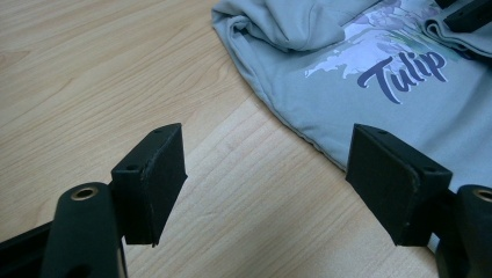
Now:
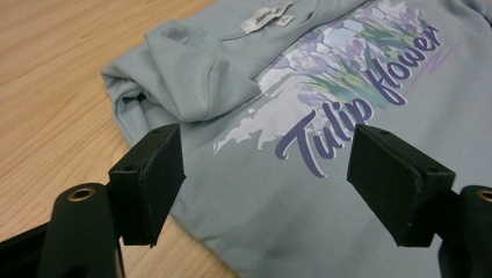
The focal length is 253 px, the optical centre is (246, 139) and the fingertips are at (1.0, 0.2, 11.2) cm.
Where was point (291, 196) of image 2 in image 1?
[371, 113]
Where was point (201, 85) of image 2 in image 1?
[302, 20]
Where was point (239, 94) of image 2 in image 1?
[329, 35]
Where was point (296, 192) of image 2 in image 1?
[375, 111]
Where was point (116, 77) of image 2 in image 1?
[224, 13]
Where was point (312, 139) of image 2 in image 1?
[390, 76]
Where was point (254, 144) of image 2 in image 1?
[340, 74]
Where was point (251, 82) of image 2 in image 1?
[339, 27]
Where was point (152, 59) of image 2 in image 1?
out of view
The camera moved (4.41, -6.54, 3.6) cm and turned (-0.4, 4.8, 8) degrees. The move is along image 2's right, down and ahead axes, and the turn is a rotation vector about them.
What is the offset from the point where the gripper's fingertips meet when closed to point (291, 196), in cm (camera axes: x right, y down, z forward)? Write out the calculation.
Same point in image 1: (371, 113)
Lens distortion: small
Corrected for the turn = (371, 113) rotated by (0.4, -4.8, -8) degrees = (341, 97)
Disparity in y = 97 − 196 = -99 px
Pixels from centre = 97 − 139 = -42 px
Depth = (focal length × move down − pixels from centre × move ahead) ÷ disparity = (253 × (-6.54) − (-42) × 3.6) ÷ (-99) = (-1654.62 − (-151.2)) ÷ (-99) = -1503.42 ÷ (-99) = 15.2 cm
Right of the camera = (x − centre x) × depth ÷ focal length = (291 − 246) × 15.2 ÷ 253 = 2.7 cm
Down from the camera = (y − centre y) × depth ÷ focal length = (196 − 139) × 15.2 ÷ 253 = 3.4 cm
Offset = (right, down, depth) − fingertips = (2.7, 3.4, 15.2) − (1.0, 0.2, 11.2) = (1.7, 3.2, 4.0) cm
If I closed now, would that point be between the fingertips? no
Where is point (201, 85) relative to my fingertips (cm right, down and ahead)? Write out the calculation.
Same point in image 1: (302, 20)
Lens distortion: small
Corrected for the turn = (302, 20) rotated by (0.4, -4.8, -8) degrees = (263, 14)
Disparity in y = 14 − 85 = -71 px
Pixels from centre = 14 − 139 = -125 px
Depth = (focal length × move down − pixels from centre × move ahead) ÷ disparity = (253 × (-6.54) − (-125) × 3.6) ÷ (-71) = (-1654.62 − (-450)) ÷ (-71) = -1204.62 ÷ (-71) = 17.0 cm
Right of the camera = (x − centre x) × depth ÷ focal length = (201 − 246) × 17.0 ÷ 253 = -3.0 cm
Down from the camera = (y − centre y) × depth ÷ focal length = (85 − 139) × 17.0 ÷ 253 = -3.6 cm
Offset = (right, down, depth) − fingertips = (-3.0, -3.6, 17.0) − (1.0, 0.2, 11.2) = (-4.0, -3.8, 5.8) cm
If I closed now, would that point be between the fingertips? no
